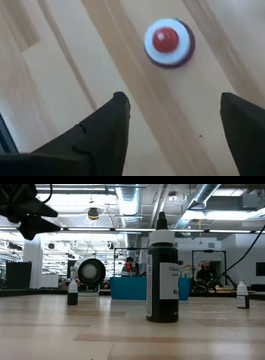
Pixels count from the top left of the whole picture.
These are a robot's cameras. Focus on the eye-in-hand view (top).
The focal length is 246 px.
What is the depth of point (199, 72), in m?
0.238
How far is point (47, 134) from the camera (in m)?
0.260
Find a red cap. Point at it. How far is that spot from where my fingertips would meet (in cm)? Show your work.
Where the fingertips would meet: pixel (175, 101), depth ≈ 10.9 cm
Red cap: pixel (167, 42), depth ≈ 14.2 cm
Ahead = object depth - fingertip depth = 14.2 - 10.9 = 3.3 cm
Right of the fingertips ≈ -0.2 cm
Down from the fingertips ≈ -2.9 cm
Total distance = √(ahead² + right² + down²) = √(3.3² + (-0.2)² + (-2.9)²) = 4.4 cm
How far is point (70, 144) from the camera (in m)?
0.063
